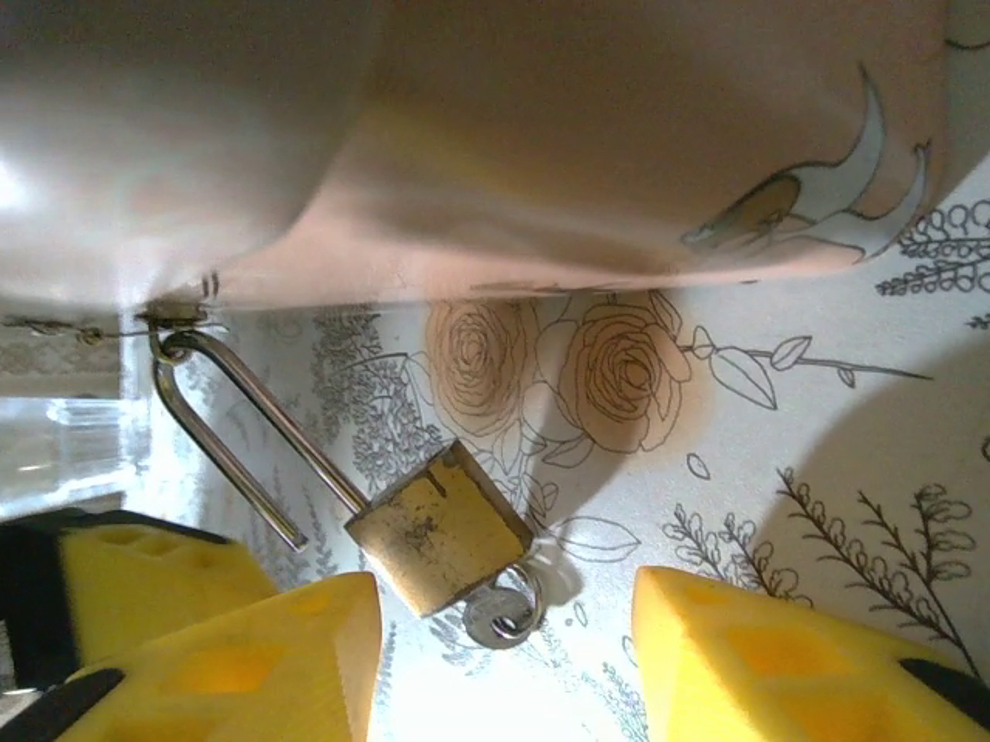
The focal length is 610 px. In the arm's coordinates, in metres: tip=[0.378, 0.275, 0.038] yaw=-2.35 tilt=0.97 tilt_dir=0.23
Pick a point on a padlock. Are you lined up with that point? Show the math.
Padlock: at (443, 527)
Going straight down, the gripper lands at: (609, 568)
Offset right in the picture ≈ -0.025 m
Offset up in the picture ≈ 0.006 m
Picture right, in the arm's axes = (cos(yaw), sin(yaw)) = (cos(-2.35), sin(-2.35)) = (-0.703, -0.711)
Picture up, in the arm's axes = (-sin(yaw), cos(yaw)) = (0.711, -0.703)
Move = offset right * picture right + offset up * picture up = -0.025 * (-0.703, -0.711) + 0.006 * (0.711, -0.703) = (0.022, 0.014) m
Target = tip + move = (0.378, 0.275) + (0.022, 0.014) = (0.400, 0.289) m
Distance to move = sqrt(0.022^2 + 0.014^2) = 0.026 m
Lined up (within 0.02 m)? 0.026 >= 0.02, so no
